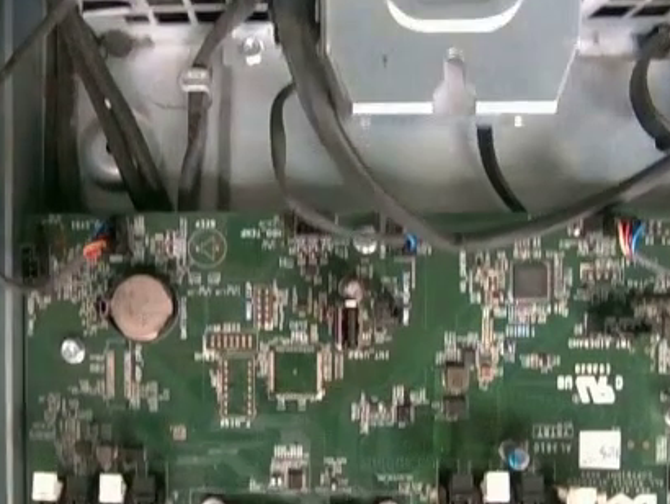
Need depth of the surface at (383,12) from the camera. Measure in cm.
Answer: Depth: 13 cm.
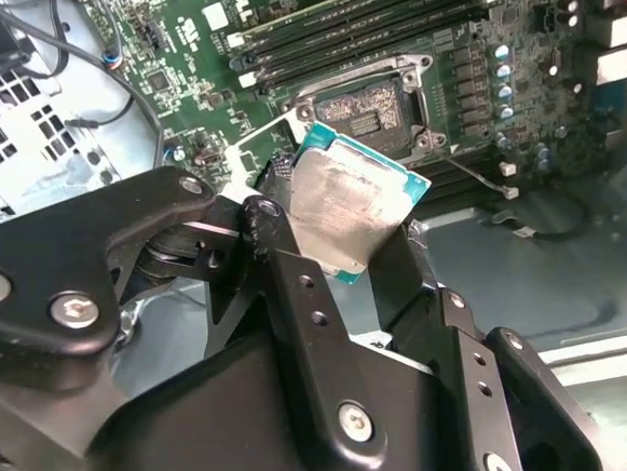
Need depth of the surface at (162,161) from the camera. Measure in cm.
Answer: Depth: 31 cm.
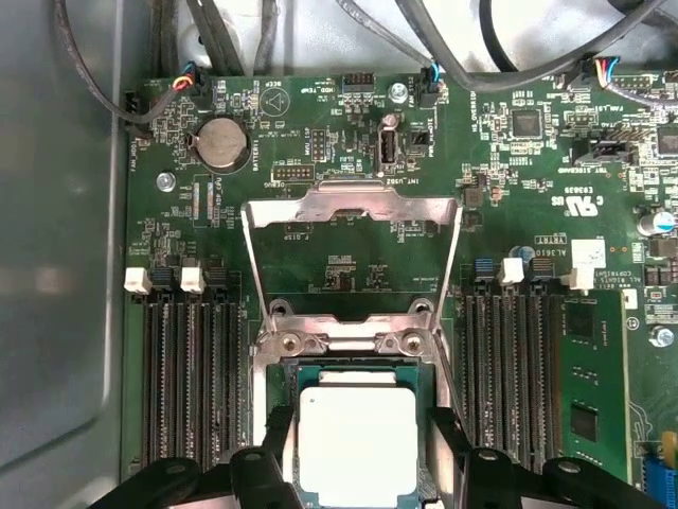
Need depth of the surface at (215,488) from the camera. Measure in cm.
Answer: Depth: 10 cm.
